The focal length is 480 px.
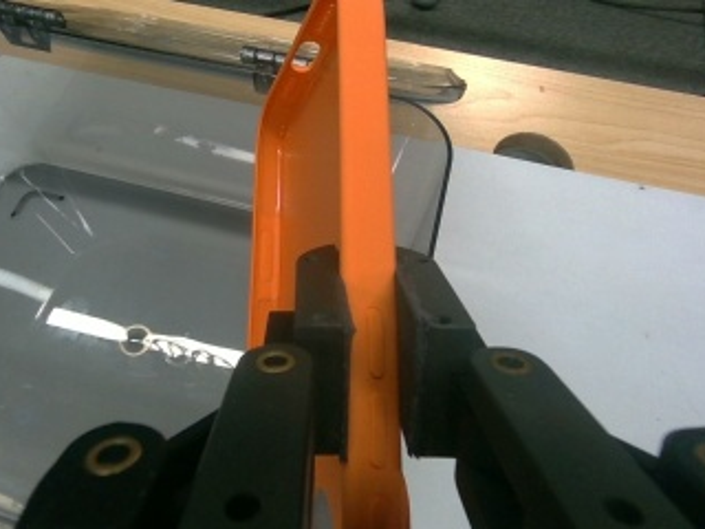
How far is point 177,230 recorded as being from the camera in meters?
0.25

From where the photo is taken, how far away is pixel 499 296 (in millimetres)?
242

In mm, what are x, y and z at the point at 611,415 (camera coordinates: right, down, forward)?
(115, 67, 222)

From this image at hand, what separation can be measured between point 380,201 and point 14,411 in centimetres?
20.4

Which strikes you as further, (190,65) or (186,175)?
(186,175)

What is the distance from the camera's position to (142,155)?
264 mm

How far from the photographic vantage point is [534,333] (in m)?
0.23

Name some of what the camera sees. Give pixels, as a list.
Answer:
- thin phone case (338, 188)

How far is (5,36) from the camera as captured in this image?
179 millimetres

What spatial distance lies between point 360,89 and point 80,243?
0.20 m

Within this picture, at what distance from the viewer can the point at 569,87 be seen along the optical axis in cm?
33.4

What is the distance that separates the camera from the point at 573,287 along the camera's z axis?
24.7 centimetres

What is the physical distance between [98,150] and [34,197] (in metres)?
0.04

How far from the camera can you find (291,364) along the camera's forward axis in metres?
0.07

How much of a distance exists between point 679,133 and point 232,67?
29.6 centimetres

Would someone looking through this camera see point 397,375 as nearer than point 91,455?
No

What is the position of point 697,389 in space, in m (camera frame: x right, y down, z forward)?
(0.157, 0.057, 0.229)

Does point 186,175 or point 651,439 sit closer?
point 651,439
